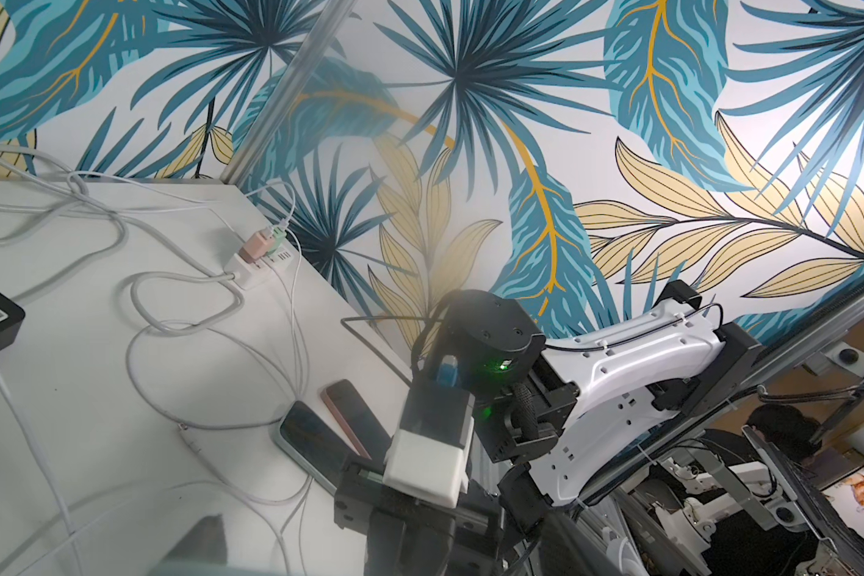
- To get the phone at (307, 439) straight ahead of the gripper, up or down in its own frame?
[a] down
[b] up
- [a]
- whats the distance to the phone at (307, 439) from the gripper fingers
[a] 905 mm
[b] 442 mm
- [b]
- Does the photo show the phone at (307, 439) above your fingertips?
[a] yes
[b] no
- [a]
